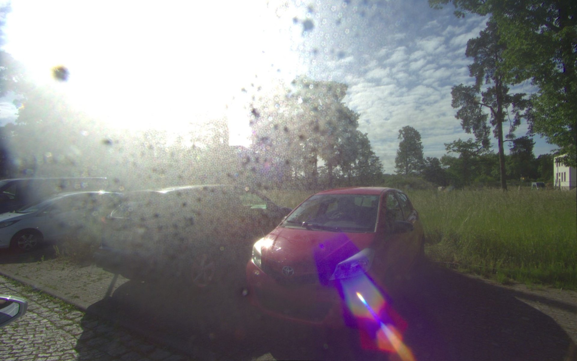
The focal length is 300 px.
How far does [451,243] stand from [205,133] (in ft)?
224

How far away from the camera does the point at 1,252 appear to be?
7543mm

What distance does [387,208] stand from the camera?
3.83 meters

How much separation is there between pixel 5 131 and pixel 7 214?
92.9 feet

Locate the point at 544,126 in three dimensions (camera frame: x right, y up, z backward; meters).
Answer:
(20.54, 4.58, -23.66)

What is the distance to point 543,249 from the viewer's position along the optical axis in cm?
524

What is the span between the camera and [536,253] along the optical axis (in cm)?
515

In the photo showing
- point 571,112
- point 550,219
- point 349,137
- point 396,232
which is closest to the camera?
point 396,232

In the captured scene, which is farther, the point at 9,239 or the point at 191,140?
the point at 191,140

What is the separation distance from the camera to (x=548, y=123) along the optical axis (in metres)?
21.9

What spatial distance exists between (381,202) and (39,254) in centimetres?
812

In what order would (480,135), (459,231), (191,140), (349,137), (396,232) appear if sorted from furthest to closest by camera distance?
(191,140) > (349,137) > (480,135) > (459,231) > (396,232)

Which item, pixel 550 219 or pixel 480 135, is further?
pixel 480 135

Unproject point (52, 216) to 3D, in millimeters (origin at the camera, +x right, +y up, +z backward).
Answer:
(-6518, -798, -8137)

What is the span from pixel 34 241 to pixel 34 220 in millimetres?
528

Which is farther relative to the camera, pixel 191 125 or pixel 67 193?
pixel 191 125

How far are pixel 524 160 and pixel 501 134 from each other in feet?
13.5

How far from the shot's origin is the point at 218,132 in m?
67.0

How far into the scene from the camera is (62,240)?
748 cm

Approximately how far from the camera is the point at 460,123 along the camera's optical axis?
4126cm

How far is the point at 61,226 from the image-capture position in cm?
830

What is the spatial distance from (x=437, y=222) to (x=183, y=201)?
6002 millimetres

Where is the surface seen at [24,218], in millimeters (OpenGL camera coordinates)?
(-6899, -819, -7699)
